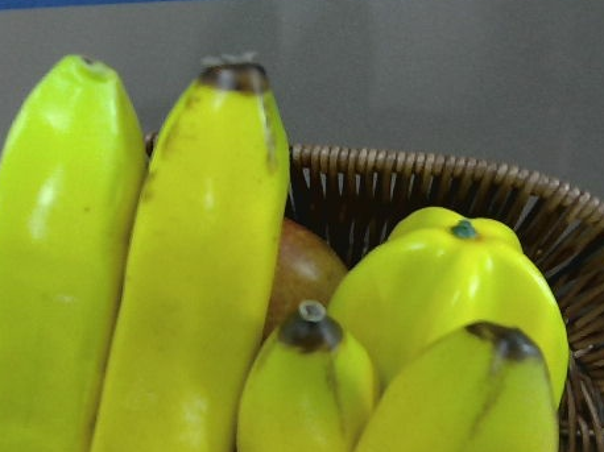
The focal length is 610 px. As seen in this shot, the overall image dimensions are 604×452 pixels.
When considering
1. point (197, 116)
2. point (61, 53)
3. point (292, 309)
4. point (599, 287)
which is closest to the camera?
point (197, 116)

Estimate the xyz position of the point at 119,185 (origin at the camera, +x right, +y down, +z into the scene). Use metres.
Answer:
(-0.041, -0.009, 0.138)

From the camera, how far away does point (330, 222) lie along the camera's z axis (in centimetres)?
20.6

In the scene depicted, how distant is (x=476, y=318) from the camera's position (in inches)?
5.34

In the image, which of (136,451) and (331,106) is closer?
(136,451)

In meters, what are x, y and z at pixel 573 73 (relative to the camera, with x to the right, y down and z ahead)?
(0.102, -0.057, 0.223)

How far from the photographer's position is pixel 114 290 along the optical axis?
0.142 meters

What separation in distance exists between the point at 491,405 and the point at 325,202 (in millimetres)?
107

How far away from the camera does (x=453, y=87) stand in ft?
0.757

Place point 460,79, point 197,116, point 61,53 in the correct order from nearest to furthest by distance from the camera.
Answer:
point 197,116
point 460,79
point 61,53

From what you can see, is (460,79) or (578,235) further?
(460,79)

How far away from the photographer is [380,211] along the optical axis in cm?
19.7

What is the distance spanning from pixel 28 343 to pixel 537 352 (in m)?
0.109

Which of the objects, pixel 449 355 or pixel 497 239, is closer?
pixel 449 355

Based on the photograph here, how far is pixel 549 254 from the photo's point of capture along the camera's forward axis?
19.3cm

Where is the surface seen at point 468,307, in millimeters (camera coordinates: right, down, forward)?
(37, 18, 136)

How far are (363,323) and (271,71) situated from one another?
0.431 ft

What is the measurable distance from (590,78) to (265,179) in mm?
151

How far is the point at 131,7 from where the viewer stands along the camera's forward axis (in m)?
0.251

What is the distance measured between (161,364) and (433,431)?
0.205 feet

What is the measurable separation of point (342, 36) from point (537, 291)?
137 millimetres

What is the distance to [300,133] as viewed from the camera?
243 millimetres

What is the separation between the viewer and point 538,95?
0.225m
